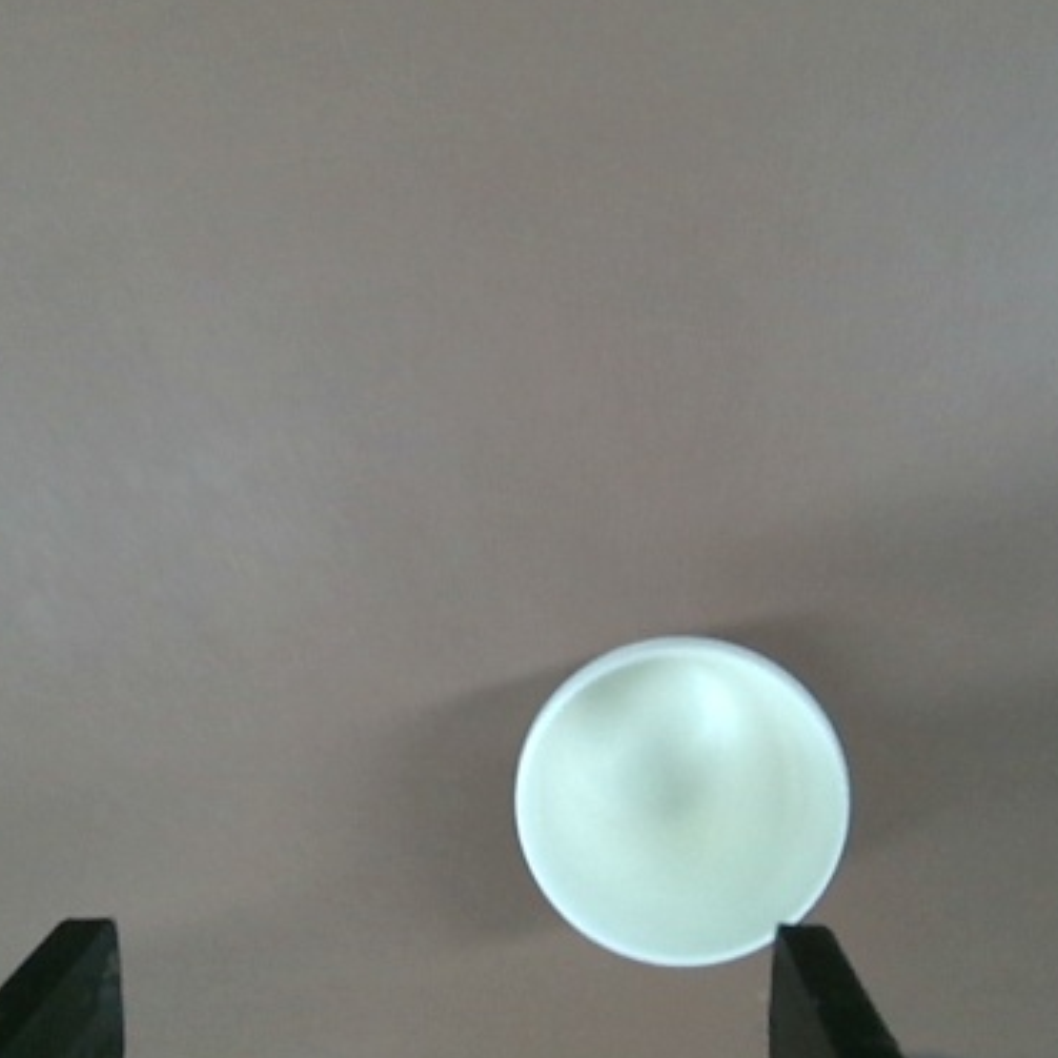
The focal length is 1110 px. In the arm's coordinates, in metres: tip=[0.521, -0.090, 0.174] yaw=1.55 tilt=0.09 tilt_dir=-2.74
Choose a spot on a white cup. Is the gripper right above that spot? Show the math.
White cup: at (681, 804)
Where the gripper would land: (504, 763)
Error right in the image: about 0.054 m
Error up in the image: about -0.012 m
Image right, in the arm's axes = (cos(yaw), sin(yaw)) = (cos(1.55), sin(1.55)) = (0.021, 1.000)
Image up, in the arm's axes = (-sin(yaw), cos(yaw)) = (-1.000, 0.021)
Move = error right * image right + error up * image up = 0.054 * (0.021, 1.000) + (-0.012) * (-1.000, 0.021) = (0.013, 0.054) m
New position = tip + move = (0.521, -0.090) + (0.013, 0.054) = (0.534, -0.036) m
Distance to move = sqrt(0.013^2 + 0.054^2) = 0.056 m
Lined up (within 0.02 m)? 0.056 >= 0.02, so no
